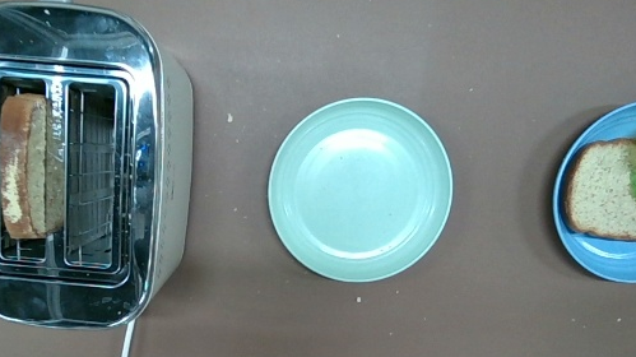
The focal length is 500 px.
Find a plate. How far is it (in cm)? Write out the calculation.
Location: (360, 189)
Endpoints: (360, 98), (360, 281)
Size in the image = 281 - 98 = 183 px
Real size ≈ 19.8 cm
Distance = focal length · real size / size in the image = 500 · 19.8 / 183 = 54.1 cm
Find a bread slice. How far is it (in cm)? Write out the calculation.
Location: (603, 208)
Endpoints: (613, 140), (613, 239)
Size in the image = 239 - 140 = 99 px
Real size ≈ 10.8 cm
Distance = focal length · real size / size in the image = 500 · 10.8 / 99 = 54.5 cm
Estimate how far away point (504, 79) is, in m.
0.533
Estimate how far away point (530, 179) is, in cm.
55.3
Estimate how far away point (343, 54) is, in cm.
53.0
